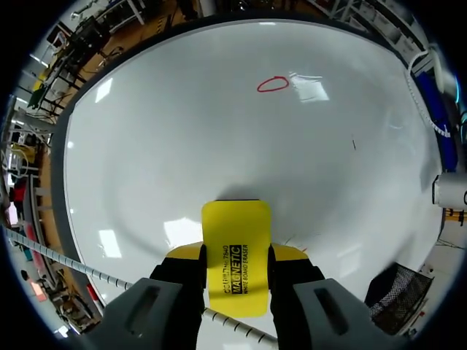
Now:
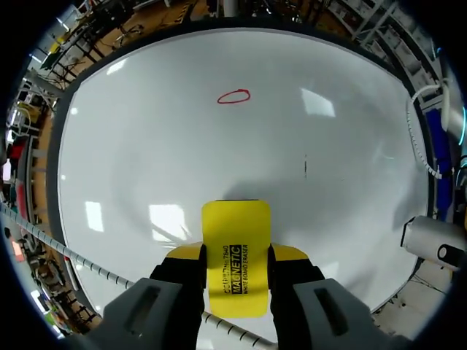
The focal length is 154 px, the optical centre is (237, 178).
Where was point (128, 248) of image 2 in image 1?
hidden
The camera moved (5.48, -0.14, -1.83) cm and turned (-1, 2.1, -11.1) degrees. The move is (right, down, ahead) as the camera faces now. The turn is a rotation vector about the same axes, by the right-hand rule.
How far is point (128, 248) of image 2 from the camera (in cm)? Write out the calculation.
In image 1: hidden, so can't triangulate
Estimated depth ≈ 14.7 cm
